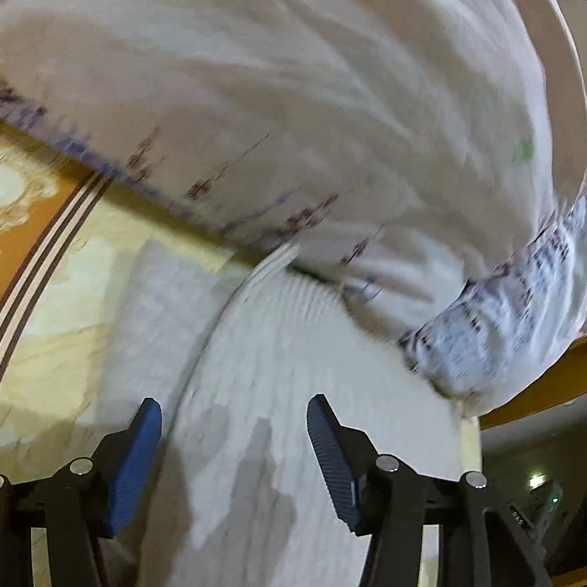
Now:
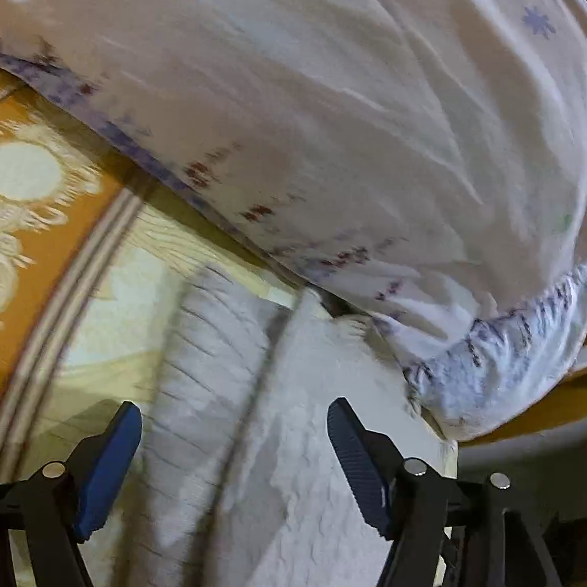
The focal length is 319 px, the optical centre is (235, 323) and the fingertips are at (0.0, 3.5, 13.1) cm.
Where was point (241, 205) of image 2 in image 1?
[182, 187]
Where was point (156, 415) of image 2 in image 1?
[108, 383]
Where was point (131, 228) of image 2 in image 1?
[85, 220]
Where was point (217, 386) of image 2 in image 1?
[163, 357]
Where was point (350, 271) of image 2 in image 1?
[306, 237]
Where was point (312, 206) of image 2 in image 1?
[243, 174]
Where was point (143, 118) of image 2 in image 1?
[84, 126]
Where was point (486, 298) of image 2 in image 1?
[467, 253]
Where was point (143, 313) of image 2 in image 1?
[96, 291]
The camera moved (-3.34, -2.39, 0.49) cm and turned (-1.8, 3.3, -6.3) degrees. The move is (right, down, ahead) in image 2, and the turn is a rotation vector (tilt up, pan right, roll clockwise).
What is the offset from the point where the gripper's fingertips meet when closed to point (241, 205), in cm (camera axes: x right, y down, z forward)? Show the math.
In image 1: (182, 187)
Lens distortion: small
Without the rotation = (182, 187) rotated by (1.8, -3.3, 6.3) degrees = (178, 167)
Parallax in x = 178 - 241 = -63 px
Pixels from centre = 178 - 235 = -57 px
Depth = (focal length · move right - pixels from centre · move ahead) / parallax = (319 · (-3.34) - (-57) · 0.49) / (-63) = (-1065.46 - (-27.93)) / (-63) = -1037.53 / (-63) = 16.5 cm
Right of the camera ≈ 0.3 cm
Down from the camera ≈ -6.4 cm
Offset = (right, down, depth) - fingertips = (0.3, -6.4, 16.5) - (0.0, 3.5, 13.1) = (0.3, -9.9, 3.4) cm
Would the fingertips close on that exact spot? no
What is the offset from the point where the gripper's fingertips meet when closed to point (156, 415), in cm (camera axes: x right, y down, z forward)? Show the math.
In image 1: (108, 383)
Lens distortion: too large to triangulate
Estimated depth ≈ 12.0 cm
Right of the camera ≈ -3.1 cm
Down from the camera ≈ 3.7 cm
Offset = (right, down, depth) - fingertips = (-3.1, 3.7, 12.0) - (0.0, 3.5, 13.1) = (-3.1, 0.2, -1.1) cm
Would the fingertips close on that exact spot? maybe
